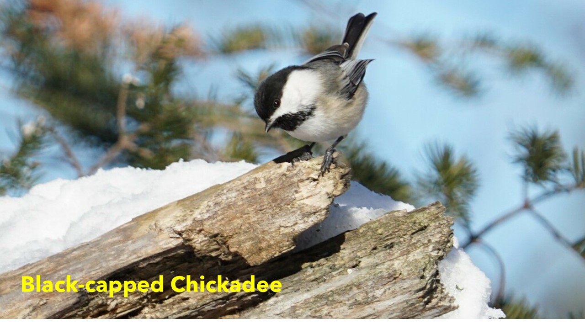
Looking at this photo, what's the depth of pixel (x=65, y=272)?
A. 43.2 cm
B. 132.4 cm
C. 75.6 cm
A.
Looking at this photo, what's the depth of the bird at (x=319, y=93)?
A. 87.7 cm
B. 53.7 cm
B.
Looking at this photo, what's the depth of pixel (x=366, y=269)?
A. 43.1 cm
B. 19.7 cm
A.
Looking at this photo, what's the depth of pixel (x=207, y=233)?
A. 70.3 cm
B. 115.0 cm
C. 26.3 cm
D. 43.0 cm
D.
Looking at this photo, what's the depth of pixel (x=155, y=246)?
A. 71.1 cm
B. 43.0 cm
B.
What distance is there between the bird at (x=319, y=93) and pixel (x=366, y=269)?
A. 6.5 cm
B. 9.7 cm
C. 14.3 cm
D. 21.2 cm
C.
